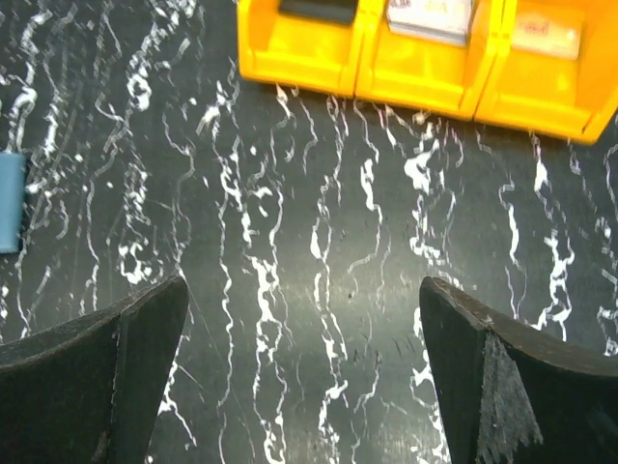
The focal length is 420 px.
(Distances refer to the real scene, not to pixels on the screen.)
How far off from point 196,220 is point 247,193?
59 mm

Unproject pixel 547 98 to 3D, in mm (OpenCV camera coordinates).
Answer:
(254, -142, 436)

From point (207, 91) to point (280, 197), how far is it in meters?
0.15

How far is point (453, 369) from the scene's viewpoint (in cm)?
11.2

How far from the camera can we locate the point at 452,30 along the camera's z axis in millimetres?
450

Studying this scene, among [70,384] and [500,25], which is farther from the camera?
[500,25]

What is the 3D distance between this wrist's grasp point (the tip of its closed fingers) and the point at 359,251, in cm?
27.1

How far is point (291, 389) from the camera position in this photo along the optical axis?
38.9 cm

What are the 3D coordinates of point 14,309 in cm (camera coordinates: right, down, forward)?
(-29.4, 7.7, 42.2)

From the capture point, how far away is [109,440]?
0.310 ft

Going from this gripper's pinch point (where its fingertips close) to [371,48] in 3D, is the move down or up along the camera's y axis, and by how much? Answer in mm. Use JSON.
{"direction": "up", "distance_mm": 191}

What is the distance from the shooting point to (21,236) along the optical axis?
17.28 inches

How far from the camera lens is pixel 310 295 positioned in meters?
0.41

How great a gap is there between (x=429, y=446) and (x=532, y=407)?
1.147ft

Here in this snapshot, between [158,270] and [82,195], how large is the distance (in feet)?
0.39

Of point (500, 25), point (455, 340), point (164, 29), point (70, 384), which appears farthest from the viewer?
point (164, 29)

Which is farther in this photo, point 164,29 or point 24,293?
point 164,29

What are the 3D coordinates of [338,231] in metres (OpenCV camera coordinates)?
(0.030, -0.001, 0.421)

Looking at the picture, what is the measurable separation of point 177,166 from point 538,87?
39.4 cm

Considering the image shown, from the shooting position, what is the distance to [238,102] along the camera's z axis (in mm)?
459

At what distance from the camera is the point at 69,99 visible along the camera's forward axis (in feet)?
1.55

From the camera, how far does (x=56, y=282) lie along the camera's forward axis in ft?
1.40

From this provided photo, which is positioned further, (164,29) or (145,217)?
(164,29)

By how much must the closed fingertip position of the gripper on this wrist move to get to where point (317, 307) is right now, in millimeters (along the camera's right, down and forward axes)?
(11, 54, 256)

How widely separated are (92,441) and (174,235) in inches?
14.04

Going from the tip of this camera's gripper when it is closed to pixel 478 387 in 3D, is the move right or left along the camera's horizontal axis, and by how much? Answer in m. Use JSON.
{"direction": "right", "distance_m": 0.042}

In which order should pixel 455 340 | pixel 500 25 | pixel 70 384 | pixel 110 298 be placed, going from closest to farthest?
pixel 70 384 → pixel 455 340 → pixel 500 25 → pixel 110 298
